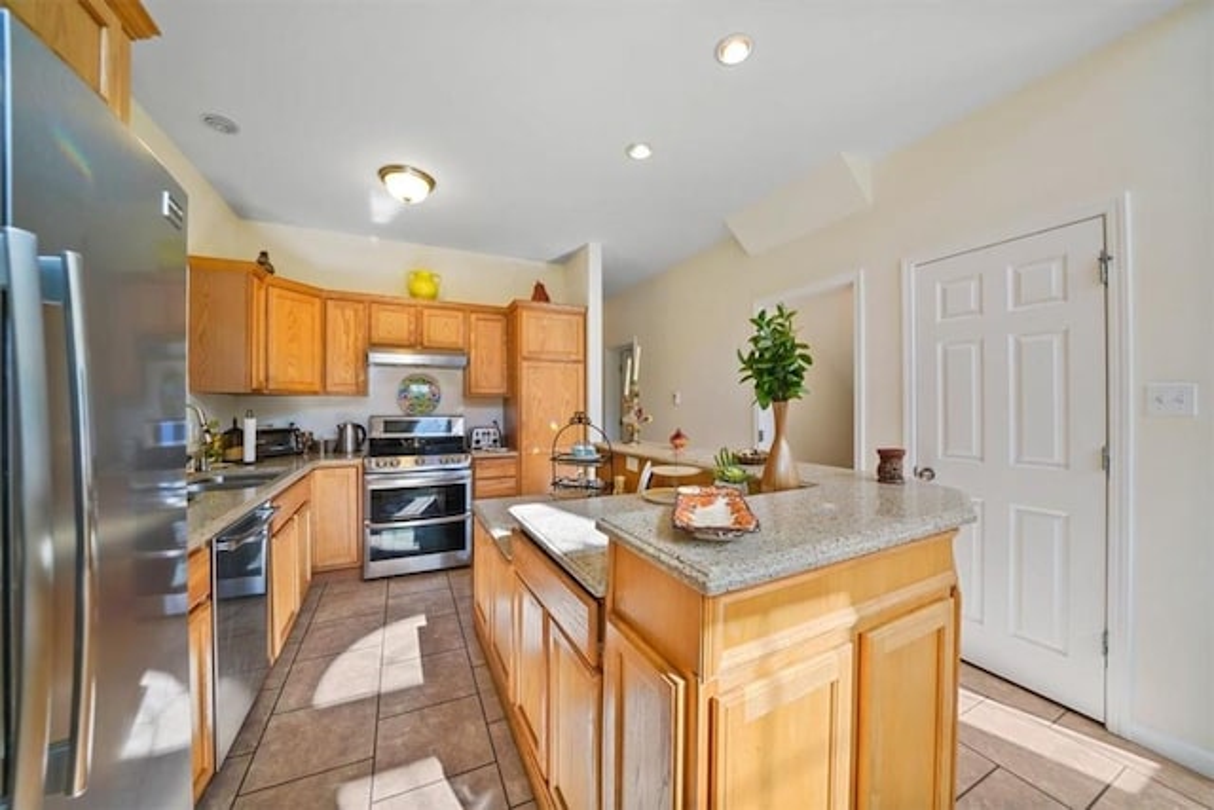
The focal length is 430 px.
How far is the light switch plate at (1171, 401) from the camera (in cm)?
157.4
